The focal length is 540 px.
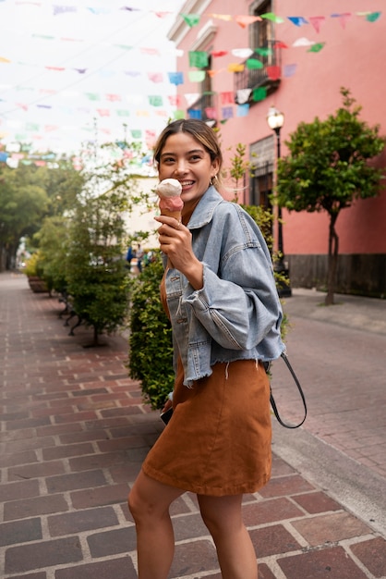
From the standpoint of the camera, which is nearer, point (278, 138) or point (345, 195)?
point (345, 195)

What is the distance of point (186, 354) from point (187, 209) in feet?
1.63

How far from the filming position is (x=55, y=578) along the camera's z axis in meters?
2.30

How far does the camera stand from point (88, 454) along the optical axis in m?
3.75

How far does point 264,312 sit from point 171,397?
0.50 metres

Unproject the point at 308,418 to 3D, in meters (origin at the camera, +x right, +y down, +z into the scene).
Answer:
(0.97, 1.08, 4.49)

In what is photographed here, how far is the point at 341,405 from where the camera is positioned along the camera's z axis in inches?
189

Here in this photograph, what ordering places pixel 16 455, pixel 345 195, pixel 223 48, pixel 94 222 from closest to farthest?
pixel 16 455
pixel 94 222
pixel 345 195
pixel 223 48

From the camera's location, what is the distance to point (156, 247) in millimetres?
3775

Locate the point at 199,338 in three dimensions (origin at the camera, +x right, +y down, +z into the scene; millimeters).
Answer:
(18, 150, 1627)

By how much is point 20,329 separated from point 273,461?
24.6 ft

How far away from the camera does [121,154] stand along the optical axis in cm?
732

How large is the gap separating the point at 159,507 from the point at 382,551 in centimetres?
130

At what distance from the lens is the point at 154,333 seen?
3.59 m

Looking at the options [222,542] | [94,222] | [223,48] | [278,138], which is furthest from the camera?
[223,48]

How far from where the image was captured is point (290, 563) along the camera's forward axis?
7.81 feet

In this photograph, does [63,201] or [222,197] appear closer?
[222,197]

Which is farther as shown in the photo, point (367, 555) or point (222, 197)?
point (367, 555)

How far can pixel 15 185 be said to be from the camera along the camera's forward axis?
41.2 metres

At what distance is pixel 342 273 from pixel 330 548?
35.6 feet

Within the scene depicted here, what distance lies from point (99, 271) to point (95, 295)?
368mm

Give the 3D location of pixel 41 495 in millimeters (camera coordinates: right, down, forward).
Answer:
(-882, 1193, 3115)

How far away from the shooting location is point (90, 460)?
3646mm
